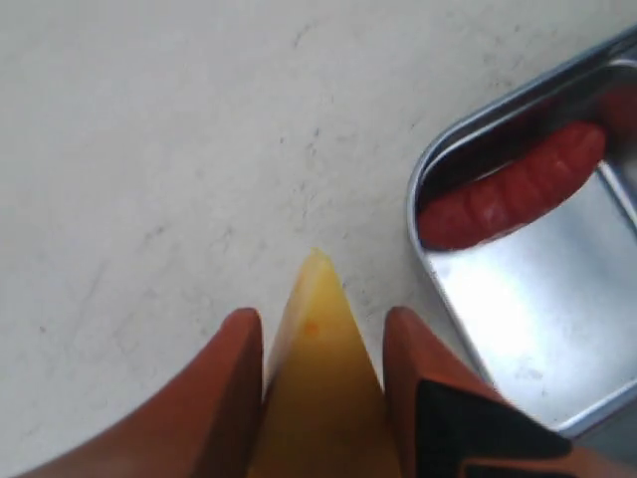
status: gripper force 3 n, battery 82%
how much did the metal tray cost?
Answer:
i can't tell its price from a photo.
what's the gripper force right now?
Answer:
3 n
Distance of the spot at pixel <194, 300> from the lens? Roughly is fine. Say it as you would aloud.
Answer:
nine inches
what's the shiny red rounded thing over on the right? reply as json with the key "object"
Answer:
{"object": "sausage"}
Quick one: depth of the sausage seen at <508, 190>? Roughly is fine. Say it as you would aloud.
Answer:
eight inches
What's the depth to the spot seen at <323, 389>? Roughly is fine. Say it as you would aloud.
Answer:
four inches
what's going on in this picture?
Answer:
an orange and yellow gripper is over a pale surface, with a red sausage in a metal tray off to the right.
